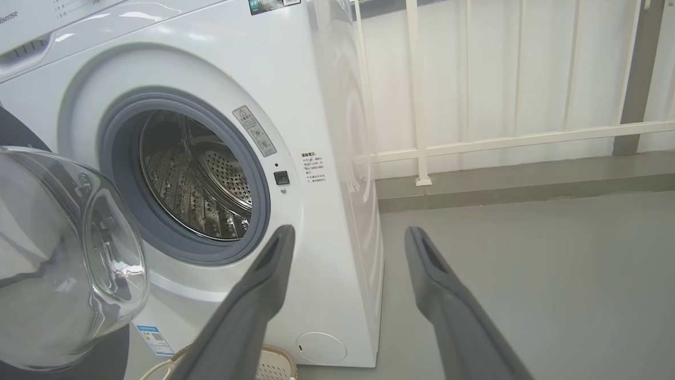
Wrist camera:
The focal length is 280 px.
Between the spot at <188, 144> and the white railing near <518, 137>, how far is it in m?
1.271

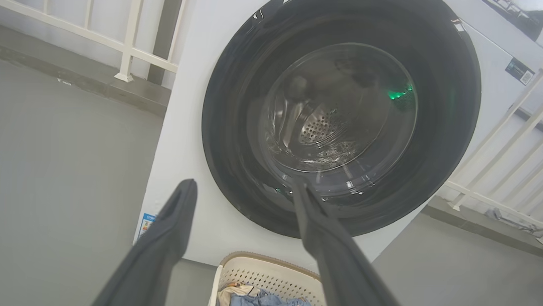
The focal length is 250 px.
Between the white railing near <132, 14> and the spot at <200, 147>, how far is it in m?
0.997

